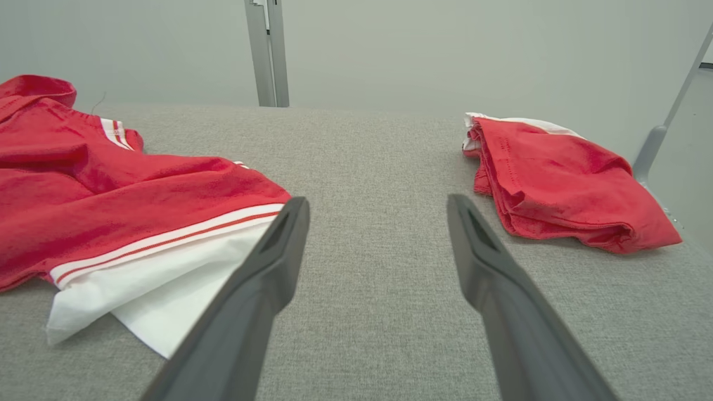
I need to know if the surface at column 543, row 37 is closer than 200 centimeters to the camera. Answer yes or no.
Answer:
yes
I need to know if the surface at column 693, row 255 is closer than 10 centimeters to the camera. Answer yes or no.
Answer:
no
I need to know if the surface at column 682, row 93 is closer than 200 centimeters to the camera. Answer yes or no.
Answer:
yes
I need to know if the surface at column 218, row 86 is closer than 40 centimeters to the camera. Answer yes or no.
Answer:
no
I need to know if the surface at column 691, row 283 is closer than 60 centimeters to the camera. Answer yes or no.
Answer:
yes
